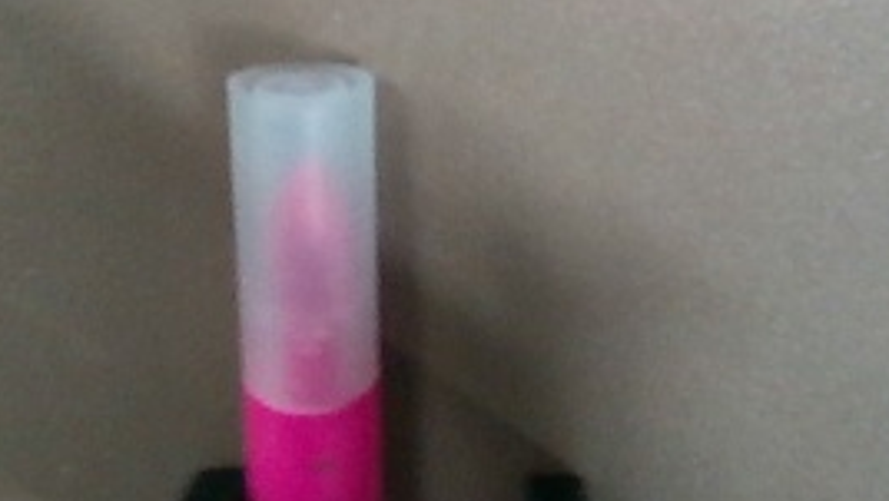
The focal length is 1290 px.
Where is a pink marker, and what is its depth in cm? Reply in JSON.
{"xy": [303, 117], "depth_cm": 13.3}
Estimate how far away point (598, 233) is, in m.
0.144
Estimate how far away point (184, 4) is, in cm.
13.9
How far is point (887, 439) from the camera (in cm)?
14.9
